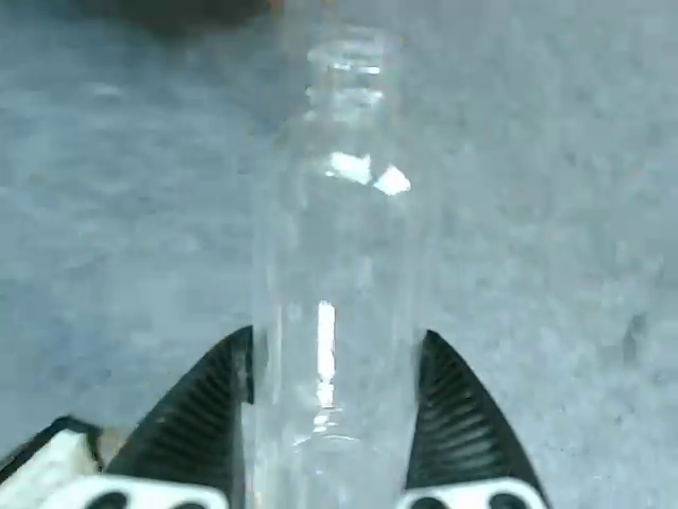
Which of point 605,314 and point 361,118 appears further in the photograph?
point 605,314

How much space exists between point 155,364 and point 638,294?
0.216m

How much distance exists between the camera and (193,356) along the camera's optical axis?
205mm

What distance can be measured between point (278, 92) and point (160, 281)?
0.293ft

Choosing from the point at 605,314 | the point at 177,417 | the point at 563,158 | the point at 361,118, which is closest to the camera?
the point at 177,417

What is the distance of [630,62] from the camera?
7.46 inches

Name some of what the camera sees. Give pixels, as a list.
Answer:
- clear bottle [334,245]

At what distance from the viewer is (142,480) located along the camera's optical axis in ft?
0.242

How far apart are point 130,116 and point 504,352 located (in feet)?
0.605

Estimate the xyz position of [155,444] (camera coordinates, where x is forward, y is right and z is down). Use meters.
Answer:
(0.081, -0.033, 0.032)

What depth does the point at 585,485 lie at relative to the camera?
24.1cm

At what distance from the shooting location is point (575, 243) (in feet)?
0.682

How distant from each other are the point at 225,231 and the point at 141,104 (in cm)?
5.6

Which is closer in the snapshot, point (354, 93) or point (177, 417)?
point (177, 417)

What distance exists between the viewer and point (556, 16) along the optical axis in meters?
0.183

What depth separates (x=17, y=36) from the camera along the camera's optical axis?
0.553ft

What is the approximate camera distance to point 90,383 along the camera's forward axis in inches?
8.05

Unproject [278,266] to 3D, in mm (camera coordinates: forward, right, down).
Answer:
(188, -29, 5)
